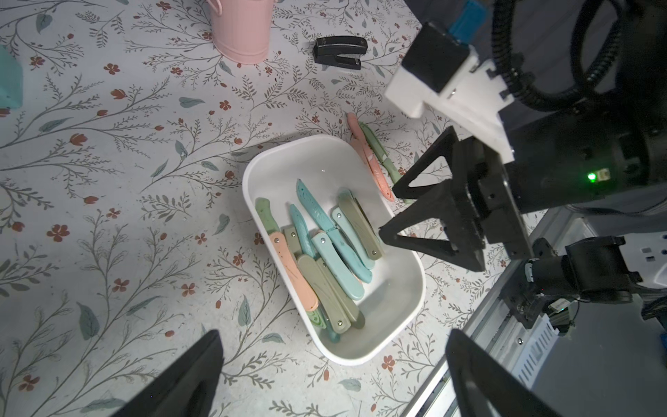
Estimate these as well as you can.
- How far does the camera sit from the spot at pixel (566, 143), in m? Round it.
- 0.15 m, roughly.
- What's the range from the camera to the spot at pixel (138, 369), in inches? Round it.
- That's 9 in.
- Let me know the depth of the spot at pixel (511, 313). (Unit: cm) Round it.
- It's 41 cm away.
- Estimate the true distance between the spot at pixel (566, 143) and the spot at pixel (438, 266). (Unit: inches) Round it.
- I'd say 11 in.
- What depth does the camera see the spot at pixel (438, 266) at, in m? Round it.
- The depth is 0.39 m.
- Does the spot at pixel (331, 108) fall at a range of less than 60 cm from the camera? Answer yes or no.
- yes
